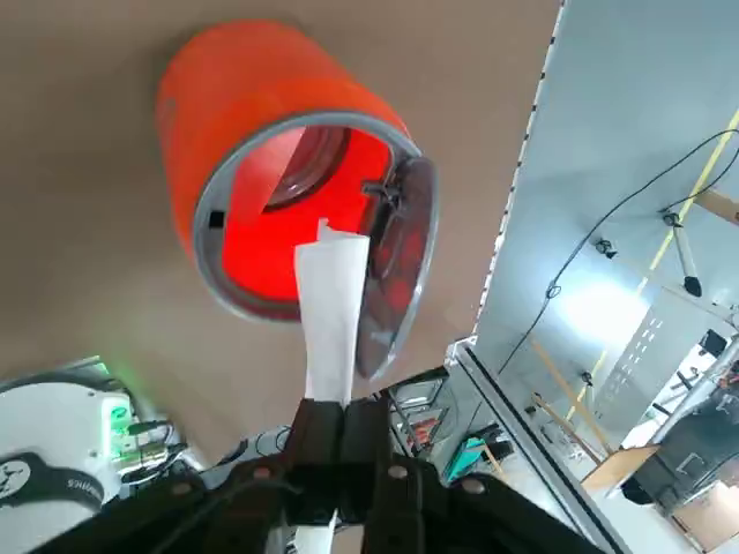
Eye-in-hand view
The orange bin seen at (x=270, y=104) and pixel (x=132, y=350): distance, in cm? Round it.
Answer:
42
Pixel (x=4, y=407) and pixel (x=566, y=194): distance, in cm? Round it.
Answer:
190
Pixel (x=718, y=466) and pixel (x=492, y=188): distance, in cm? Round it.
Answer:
217
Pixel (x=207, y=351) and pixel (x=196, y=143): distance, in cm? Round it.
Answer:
40
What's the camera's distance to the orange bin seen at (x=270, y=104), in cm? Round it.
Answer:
25
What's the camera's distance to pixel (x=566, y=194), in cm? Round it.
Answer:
186
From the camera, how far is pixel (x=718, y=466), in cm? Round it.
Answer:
199
